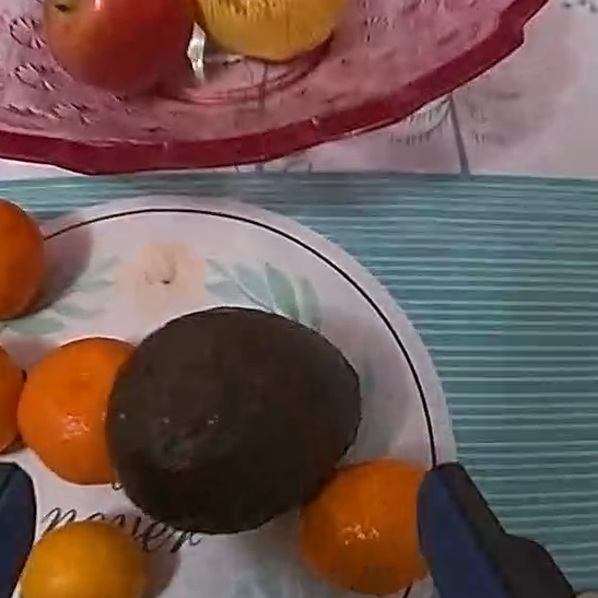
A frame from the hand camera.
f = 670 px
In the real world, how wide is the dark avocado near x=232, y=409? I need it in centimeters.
6.5 cm or so.
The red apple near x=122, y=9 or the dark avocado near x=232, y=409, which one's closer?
Pretty sure it's the dark avocado.
